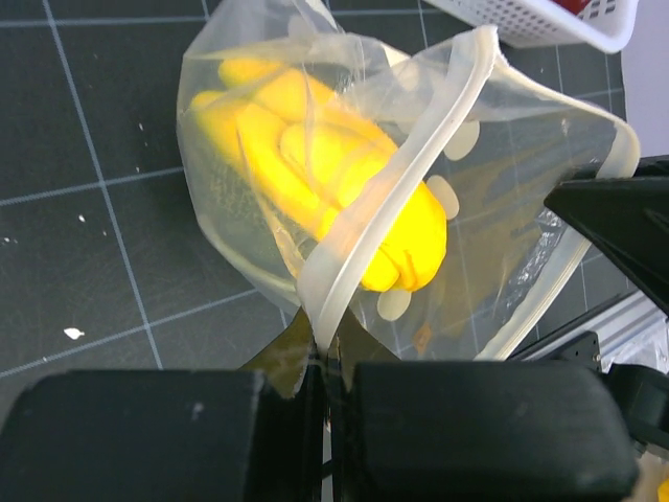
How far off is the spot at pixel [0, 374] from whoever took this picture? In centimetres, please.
Around 26.7 centimeters.
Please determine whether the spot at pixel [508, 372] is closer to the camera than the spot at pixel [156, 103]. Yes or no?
yes
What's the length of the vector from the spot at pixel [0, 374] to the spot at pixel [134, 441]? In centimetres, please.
Roughly 32.0 centimeters in a straight line.
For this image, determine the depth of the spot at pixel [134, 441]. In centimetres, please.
3.0 centimeters from the camera.
